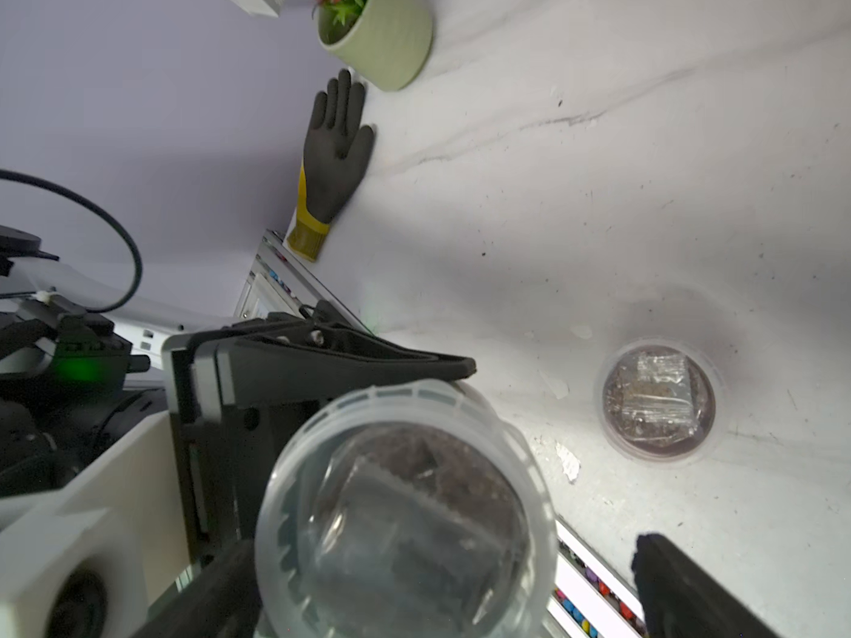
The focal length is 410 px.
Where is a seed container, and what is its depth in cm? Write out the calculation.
Location: (406, 539)
Edges: (254, 538), (557, 538)
Span in the image = 557 - 254 = 303 px
True span ≈ 7.0 cm
Distance = focal length * true span / span in the image = 410 * 7.0 / 303 = 9.5 cm
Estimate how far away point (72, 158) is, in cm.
49.0
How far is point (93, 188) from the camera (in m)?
0.52
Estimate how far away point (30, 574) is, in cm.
7.2
